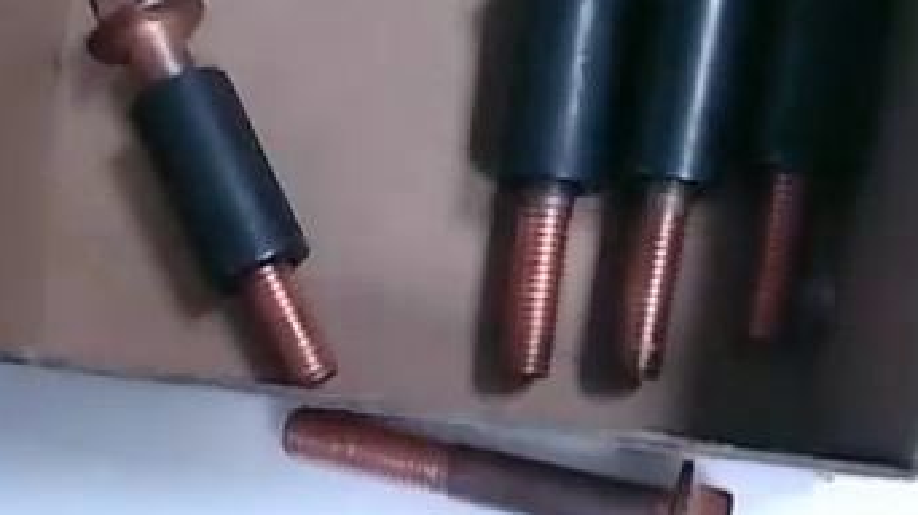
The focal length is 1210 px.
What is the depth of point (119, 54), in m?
0.20
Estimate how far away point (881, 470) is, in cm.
14.6
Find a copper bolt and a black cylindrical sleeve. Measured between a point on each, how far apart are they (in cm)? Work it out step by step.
Copper bolt: pixel (787, 191), depth: about 18.6 cm
Black cylindrical sleeve: pixel (191, 119), depth: about 19.0 cm
Gap in the image plane: about 9.3 cm
Depth gap = 19.0 - 18.6 = 0.4 cm
Straight-line distance = sqrt(gap in the image plane^2 + depth gap^2) = sqrt(9.3^2 + 0.4^2) = 9.3 cm
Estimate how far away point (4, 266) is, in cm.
19.8
